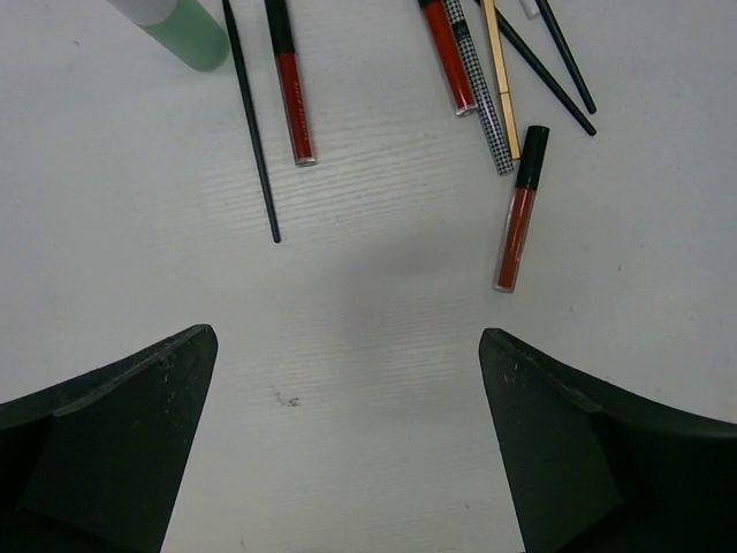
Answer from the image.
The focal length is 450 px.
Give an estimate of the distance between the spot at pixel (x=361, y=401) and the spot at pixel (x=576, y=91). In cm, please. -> Approximately 24.0cm.
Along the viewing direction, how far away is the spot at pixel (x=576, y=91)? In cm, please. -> Approximately 27.4cm.
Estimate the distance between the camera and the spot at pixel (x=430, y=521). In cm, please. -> Approximately 31.7cm.
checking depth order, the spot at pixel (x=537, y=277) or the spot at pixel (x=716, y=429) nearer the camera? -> The spot at pixel (x=716, y=429).
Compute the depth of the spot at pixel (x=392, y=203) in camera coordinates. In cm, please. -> Approximately 28.7cm.
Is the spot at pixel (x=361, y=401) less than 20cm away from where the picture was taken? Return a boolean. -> False
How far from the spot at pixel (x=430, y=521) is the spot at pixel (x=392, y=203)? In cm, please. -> Approximately 22.3cm.
